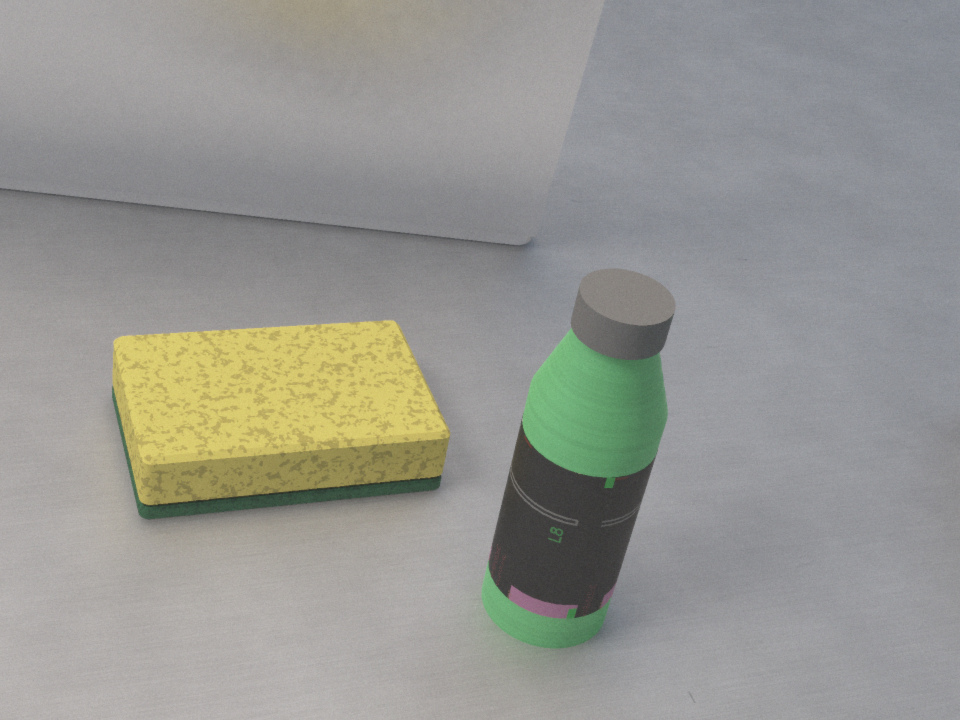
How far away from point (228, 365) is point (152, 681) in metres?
0.13

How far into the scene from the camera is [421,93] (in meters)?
0.65

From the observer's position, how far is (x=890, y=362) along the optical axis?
697 mm

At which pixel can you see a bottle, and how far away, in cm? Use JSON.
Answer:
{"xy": [581, 464], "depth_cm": 46.8}

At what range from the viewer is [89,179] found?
68.2 cm

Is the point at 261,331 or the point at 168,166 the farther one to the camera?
the point at 168,166

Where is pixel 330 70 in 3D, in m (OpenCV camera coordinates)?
(-0.064, -0.123, 0.638)

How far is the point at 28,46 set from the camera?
62.4 centimetres

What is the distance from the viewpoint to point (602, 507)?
47.8 centimetres

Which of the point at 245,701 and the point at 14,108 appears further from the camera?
the point at 14,108

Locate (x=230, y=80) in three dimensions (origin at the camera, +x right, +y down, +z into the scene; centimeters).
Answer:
(-10.7, -11.9, 64.1)

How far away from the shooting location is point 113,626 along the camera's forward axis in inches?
19.34

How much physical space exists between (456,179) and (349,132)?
2.18 inches

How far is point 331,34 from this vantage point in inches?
24.55

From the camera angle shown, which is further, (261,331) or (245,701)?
(261,331)

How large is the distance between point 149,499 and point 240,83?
204 millimetres

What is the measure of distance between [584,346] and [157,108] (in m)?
0.28

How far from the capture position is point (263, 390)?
1.825 feet
